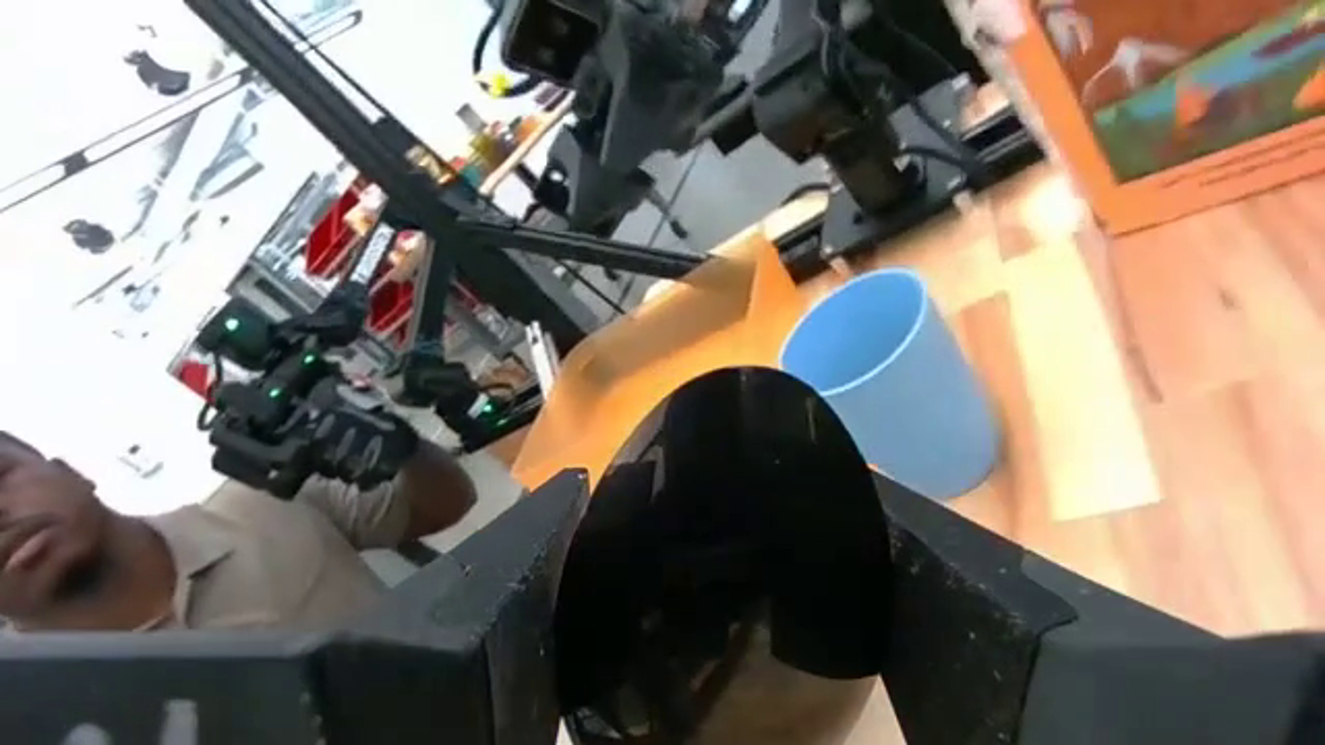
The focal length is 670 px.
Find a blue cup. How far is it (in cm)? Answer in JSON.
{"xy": [922, 404], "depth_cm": 29.1}
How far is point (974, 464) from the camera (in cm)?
31.9
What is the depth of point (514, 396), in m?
0.880
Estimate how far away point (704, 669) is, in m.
0.079
